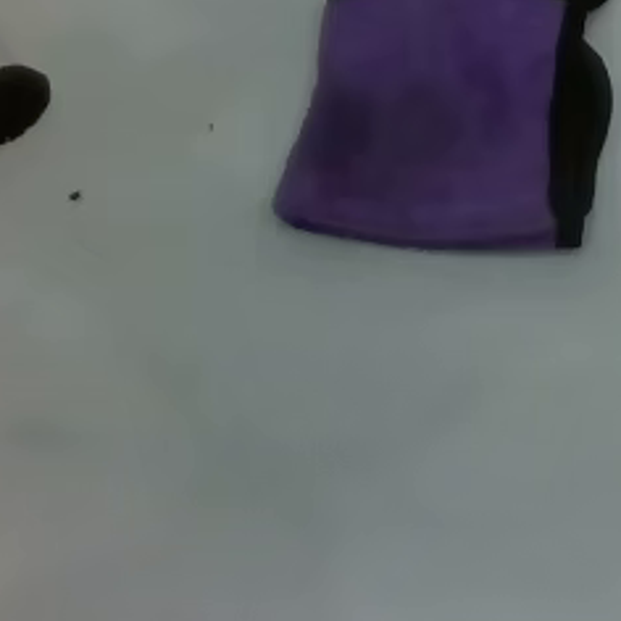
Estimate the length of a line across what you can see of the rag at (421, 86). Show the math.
Physical span ≈ 11.0 cm
Opposite edges: (317, 77), (611, 104)
Span in pixels = √((611 - 317)² + (104 - 77)²) = 295 px
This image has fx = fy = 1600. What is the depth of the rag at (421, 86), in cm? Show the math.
Depth = focal length · physical span / span in pixels = 1600 · 11.0 / 295 = 59.7 cm
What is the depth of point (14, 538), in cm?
51.6
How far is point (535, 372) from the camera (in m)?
0.540
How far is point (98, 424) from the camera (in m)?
0.536
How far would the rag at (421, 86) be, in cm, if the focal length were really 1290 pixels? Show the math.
Depth = focal length · physical span / span in pixels = 1290 · 11.0 / 295 = 48.1 cm
